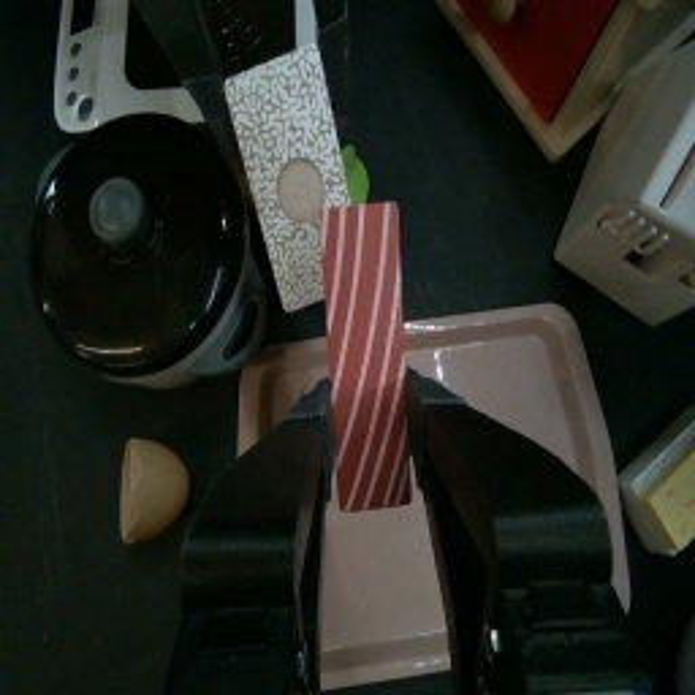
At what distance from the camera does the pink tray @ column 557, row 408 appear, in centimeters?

25.8 centimeters

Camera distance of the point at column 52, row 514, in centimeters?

24.7 centimeters

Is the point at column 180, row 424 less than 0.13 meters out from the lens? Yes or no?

no

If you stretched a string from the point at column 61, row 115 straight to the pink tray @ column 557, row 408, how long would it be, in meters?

0.368 meters

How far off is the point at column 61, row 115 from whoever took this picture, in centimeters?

30.1 centimeters

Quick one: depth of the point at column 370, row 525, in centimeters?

24.4 centimeters

